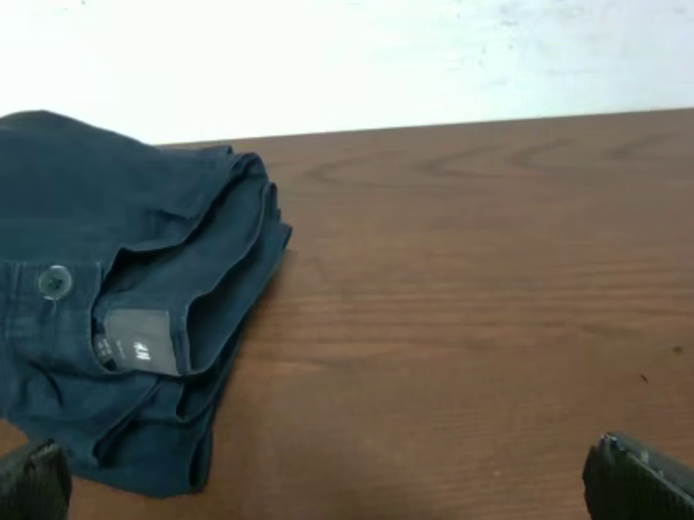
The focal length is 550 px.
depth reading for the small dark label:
24.4 centimetres.
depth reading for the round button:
24.8 centimetres.
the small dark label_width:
3.3 centimetres.
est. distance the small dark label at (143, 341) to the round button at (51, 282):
5.1 centimetres.
